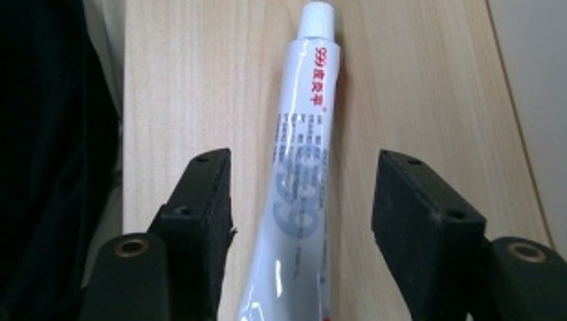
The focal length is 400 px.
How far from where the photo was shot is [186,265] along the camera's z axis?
0.073m

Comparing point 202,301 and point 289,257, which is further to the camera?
point 289,257

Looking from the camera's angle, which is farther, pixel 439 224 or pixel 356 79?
pixel 356 79

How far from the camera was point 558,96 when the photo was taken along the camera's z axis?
0.467 ft

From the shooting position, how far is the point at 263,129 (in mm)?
164

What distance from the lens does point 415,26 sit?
0.170 metres

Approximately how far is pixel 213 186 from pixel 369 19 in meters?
0.122

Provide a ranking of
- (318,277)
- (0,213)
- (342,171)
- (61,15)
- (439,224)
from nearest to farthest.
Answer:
(439,224) → (318,277) → (342,171) → (0,213) → (61,15)

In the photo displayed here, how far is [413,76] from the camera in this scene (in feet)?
0.542

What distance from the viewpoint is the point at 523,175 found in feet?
0.500

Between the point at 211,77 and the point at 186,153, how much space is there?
35mm

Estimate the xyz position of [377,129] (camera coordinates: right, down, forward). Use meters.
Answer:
(0.037, -0.012, 0.161)

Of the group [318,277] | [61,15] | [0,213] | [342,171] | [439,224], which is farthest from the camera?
[61,15]

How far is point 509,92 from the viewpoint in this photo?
0.161 meters

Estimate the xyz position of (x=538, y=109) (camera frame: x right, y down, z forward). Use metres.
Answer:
(0.095, -0.019, 0.152)

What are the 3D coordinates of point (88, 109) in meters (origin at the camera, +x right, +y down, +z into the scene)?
(-0.114, -0.030, 0.226)

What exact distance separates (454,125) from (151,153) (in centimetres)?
12.2

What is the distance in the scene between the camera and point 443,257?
0.071 metres

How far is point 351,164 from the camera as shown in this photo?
0.518 ft

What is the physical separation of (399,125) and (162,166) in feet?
0.319

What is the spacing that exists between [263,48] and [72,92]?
0.425 ft

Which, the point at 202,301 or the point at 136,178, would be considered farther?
the point at 136,178

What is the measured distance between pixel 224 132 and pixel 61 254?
0.122 metres
